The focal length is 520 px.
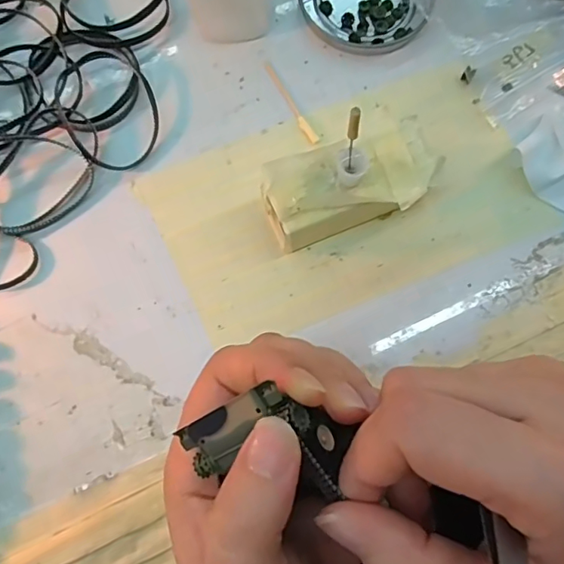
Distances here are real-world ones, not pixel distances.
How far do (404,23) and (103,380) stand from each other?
0.849ft

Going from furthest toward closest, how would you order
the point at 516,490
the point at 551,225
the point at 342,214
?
1. the point at 551,225
2. the point at 342,214
3. the point at 516,490

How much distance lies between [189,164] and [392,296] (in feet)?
0.426

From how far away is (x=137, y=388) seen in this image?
257 mm

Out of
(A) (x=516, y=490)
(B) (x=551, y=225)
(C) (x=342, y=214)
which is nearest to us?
(A) (x=516, y=490)

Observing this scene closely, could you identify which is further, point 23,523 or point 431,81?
point 431,81

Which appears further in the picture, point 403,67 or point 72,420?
point 403,67

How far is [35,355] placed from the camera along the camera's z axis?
0.263 meters

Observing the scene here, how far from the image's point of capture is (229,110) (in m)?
0.290

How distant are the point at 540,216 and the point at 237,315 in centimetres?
16.9

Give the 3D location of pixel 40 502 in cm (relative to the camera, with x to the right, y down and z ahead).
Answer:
(-11.1, 10.2, 24.8)

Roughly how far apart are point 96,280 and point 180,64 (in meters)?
0.132

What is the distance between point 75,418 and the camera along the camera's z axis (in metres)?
0.256

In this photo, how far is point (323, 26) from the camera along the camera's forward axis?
297mm

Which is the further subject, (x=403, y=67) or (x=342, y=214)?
(x=403, y=67)

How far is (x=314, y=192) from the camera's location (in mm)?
241

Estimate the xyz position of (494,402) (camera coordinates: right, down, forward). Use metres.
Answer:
(0.059, 0.033, 0.141)

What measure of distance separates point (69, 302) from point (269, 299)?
0.102 m

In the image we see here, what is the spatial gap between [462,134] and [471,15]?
7.2cm

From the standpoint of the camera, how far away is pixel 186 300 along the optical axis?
0.873 feet

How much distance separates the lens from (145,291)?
267mm

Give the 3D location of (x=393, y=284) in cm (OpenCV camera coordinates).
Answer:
(5.8, 0.1, 26.5)

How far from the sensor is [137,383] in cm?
25.8
